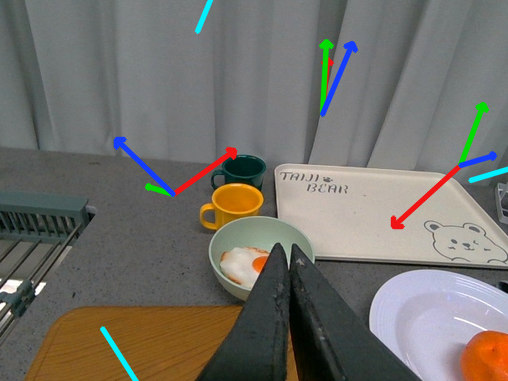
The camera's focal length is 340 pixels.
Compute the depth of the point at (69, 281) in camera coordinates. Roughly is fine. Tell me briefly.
43 centimeters.
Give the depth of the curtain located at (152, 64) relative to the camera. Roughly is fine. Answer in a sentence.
The camera is 61 centimeters from the curtain located at (152, 64).
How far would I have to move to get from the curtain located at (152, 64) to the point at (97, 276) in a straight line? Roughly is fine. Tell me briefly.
Somewhere around 38 centimeters.
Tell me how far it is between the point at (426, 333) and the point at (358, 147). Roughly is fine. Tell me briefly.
Around 40 centimeters.
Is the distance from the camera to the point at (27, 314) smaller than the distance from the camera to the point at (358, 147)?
yes
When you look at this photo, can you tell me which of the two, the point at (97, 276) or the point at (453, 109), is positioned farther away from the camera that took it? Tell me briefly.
Looks like the point at (453, 109).
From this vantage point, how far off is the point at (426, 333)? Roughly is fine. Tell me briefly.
Around 39 centimeters.
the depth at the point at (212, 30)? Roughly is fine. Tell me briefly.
57 centimeters.
